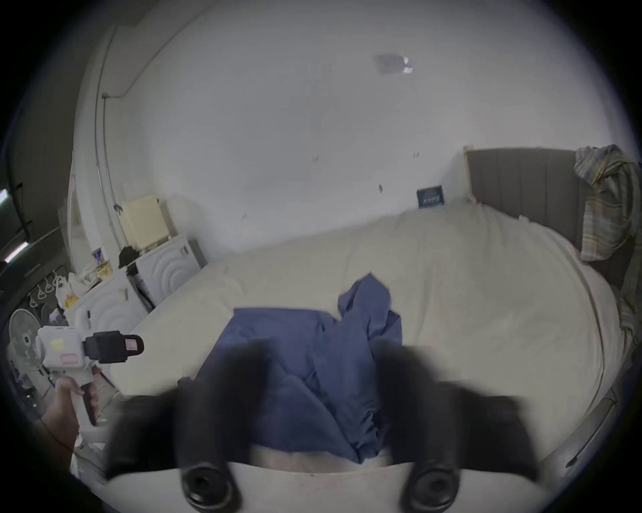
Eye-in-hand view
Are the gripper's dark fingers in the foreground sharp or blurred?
Blurred
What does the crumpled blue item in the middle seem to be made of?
It seems to be made of fabric.
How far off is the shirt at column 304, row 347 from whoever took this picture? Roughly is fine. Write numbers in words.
Three hundred seventy millimetres
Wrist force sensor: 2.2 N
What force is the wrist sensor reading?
The wrist force sensor reads 2.2 N.
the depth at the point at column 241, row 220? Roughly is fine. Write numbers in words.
One thousand three hundred seventy-two millimetres
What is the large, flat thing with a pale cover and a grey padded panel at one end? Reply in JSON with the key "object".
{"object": "bed"}
